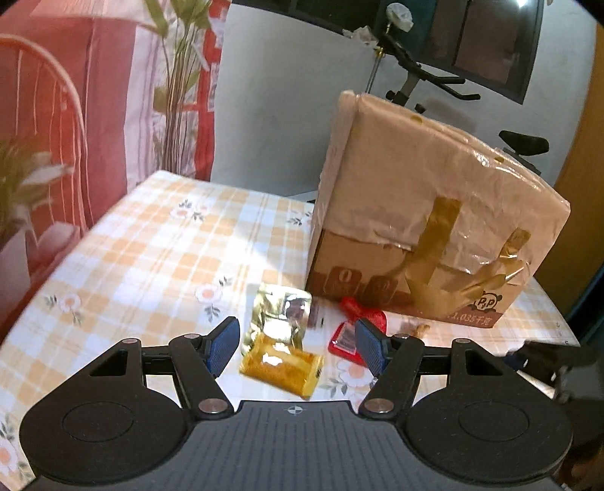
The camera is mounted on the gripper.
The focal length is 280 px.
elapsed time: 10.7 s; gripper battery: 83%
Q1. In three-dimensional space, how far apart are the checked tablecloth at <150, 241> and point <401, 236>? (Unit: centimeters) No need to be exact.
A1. 31 centimeters

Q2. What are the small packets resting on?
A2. They are on a table covered with a checked, floral cloth.

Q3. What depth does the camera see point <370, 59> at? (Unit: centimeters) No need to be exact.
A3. 134 centimeters

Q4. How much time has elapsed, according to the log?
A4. 10.7 s

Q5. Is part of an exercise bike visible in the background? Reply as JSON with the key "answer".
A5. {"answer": "yes"}

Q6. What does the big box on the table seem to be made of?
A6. It seems to be made of cardboard.

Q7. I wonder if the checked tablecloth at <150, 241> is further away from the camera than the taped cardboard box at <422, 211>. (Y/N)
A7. Y

